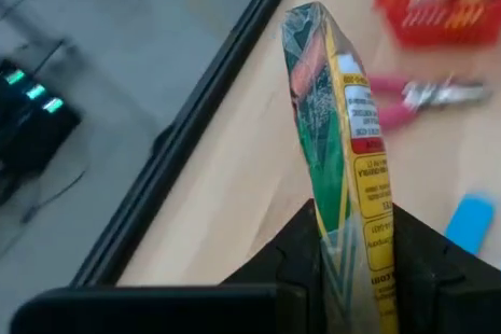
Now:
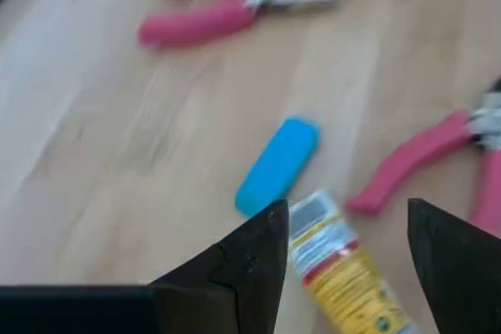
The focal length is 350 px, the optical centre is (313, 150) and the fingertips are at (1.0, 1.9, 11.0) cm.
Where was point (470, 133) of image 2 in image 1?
out of view
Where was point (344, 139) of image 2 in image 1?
out of view
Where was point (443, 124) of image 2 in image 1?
out of view
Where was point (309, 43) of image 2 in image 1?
[467, 132]
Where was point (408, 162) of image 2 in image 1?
out of view
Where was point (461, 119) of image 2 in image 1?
out of view
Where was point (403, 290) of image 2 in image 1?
out of view
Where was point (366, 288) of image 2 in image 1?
out of view
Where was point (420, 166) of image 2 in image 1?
out of view
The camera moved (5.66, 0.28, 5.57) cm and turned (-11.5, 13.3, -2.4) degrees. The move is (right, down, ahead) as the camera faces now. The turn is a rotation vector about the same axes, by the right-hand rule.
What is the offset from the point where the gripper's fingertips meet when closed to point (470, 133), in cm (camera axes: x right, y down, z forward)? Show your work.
Same point in image 1: out of view, so can't triangulate
Depth ~ 16.7 cm
Right of the camera = (x - centre x) * depth / focal length = (470 - 313) * 16.7 / 350 = 7.5 cm
Down from the camera = (y - centre y) * depth / focal length = (133 - 150) * 16.7 / 350 = -0.8 cm
Offset = (right, down, depth) - fingertips = (7.5, -0.8, 16.7) - (1.0, 1.9, 11.0) = (6.5, -2.7, 5.7) cm
Is that point where the fingertips would close? no
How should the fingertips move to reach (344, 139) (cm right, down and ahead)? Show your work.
Same point in image 1: out of view, so can't triangulate
Depth ~ 18.9 cm
Right of the camera = (x - centre x) * depth / focal length = (344 - 313) * 18.9 / 350 = 1.7 cm
Down from the camera = (y - centre y) * depth / focal length = (139 - 150) * 18.9 / 350 = -0.6 cm
Offset = (right, down, depth) - fingertips = (1.7, -0.6, 18.9) - (1.0, 1.9, 11.0) = (0.7, -2.5, 7.9) cm
Is that point where the fingertips would close? no
